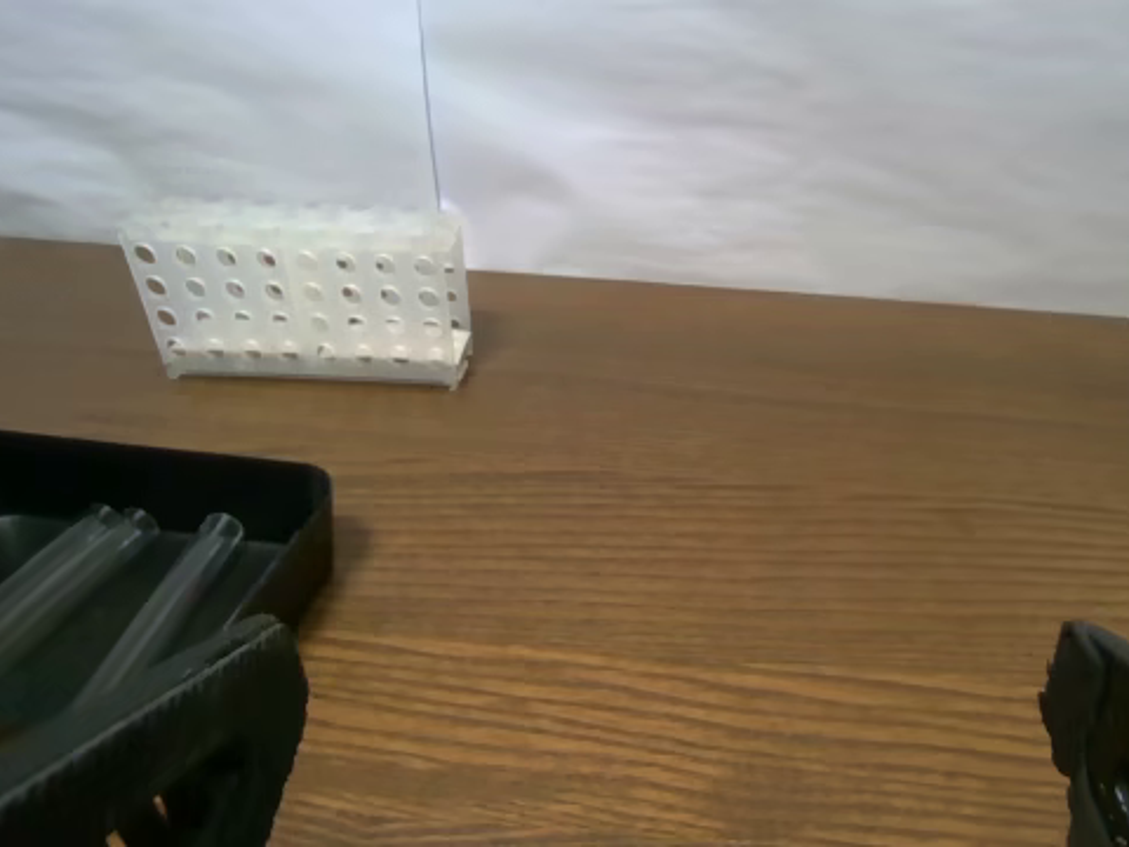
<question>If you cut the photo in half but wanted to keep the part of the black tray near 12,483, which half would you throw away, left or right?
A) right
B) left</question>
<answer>A</answer>
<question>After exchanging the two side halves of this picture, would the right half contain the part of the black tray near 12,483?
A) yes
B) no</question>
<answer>A</answer>
